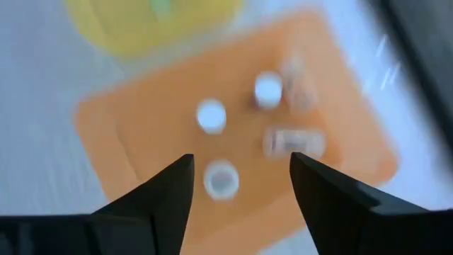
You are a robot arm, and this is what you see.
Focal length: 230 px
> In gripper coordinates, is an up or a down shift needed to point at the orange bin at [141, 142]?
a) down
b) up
a
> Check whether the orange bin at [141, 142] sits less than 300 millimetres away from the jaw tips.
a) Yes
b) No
a
